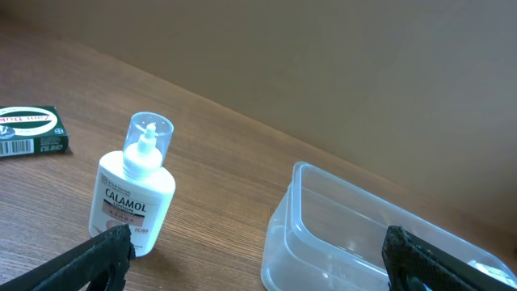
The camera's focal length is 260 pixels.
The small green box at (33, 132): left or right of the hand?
Left.
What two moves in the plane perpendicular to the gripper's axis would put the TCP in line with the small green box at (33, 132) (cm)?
24.0 cm to the left; 3.7 cm down.
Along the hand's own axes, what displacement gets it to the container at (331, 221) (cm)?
10.1 cm to the right; 18.4 cm down; 21.2 cm forward.
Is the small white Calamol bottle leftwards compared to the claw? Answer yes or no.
Yes.
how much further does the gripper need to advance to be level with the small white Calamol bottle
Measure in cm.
Approximately 9.0 cm.
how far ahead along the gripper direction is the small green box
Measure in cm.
Approximately 18.2 cm.
